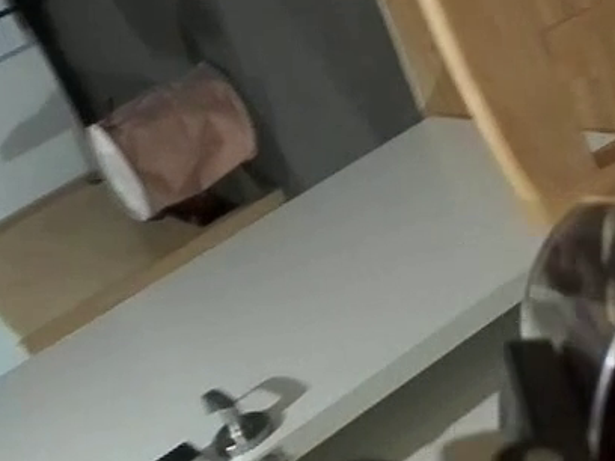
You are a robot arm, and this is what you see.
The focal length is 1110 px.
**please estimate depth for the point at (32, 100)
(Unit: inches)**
193.1

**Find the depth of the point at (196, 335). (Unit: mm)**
2054

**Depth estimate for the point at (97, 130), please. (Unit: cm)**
360.9

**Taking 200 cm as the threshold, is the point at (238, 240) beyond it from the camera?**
yes

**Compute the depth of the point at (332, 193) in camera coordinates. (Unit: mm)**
2465

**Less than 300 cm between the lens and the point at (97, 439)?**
yes

